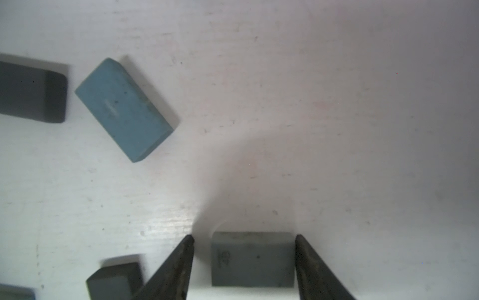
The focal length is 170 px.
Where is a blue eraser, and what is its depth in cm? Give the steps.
Location: (124, 109)
Endpoints: (103, 126), (143, 92)
Apparent size = √((143 − 103)² + (126 − 92)²) = 52 px
Actual size ≈ 2.5 cm
Distance = focal length × actual size ÷ apparent size = 170 × 2.5 ÷ 52 = 8.2 cm
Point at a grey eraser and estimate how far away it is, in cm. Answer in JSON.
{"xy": [252, 259], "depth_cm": 8.5}
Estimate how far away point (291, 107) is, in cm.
8.9
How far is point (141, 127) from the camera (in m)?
0.081
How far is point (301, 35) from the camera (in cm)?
8.5
